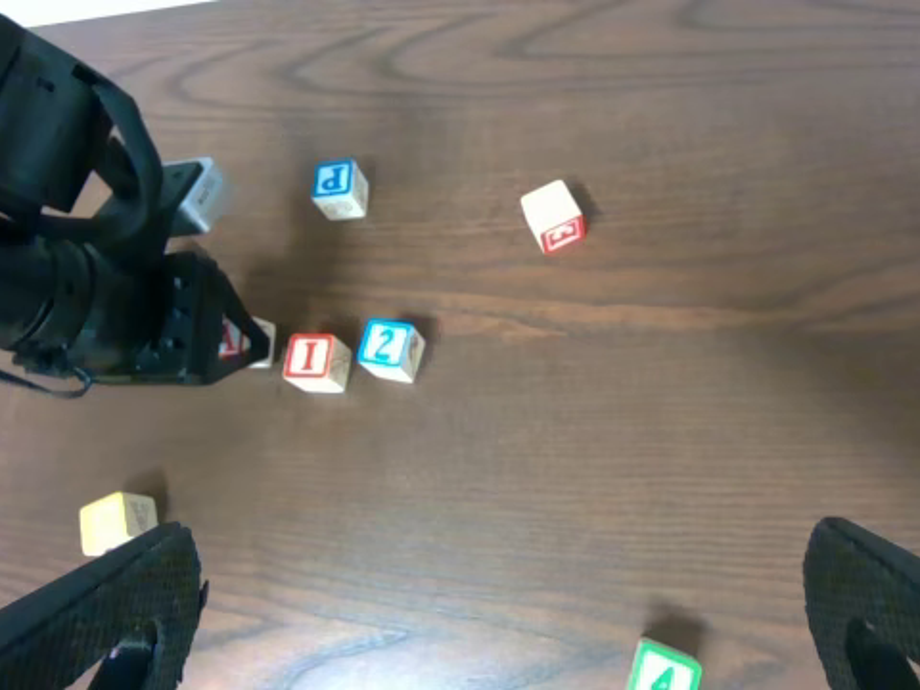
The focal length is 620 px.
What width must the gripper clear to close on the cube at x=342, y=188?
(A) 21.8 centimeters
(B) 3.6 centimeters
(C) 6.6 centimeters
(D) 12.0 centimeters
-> (B)
